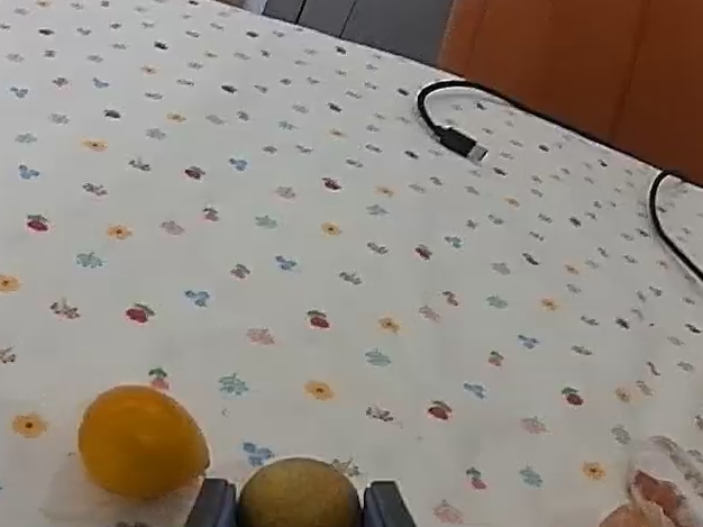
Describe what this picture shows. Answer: A gripper holds a rounded greenish-brown object above a white tablecloth with a small colourful print, with a shiny yellow-orange object to the left, a black cable near the back and something clear and pinkish at the lower right.
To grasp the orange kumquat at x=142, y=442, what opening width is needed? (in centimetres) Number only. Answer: 2.6
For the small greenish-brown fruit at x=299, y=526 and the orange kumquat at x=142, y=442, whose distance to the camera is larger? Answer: orange kumquat
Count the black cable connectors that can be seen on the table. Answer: One
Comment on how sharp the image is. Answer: Slightly soft and grainy
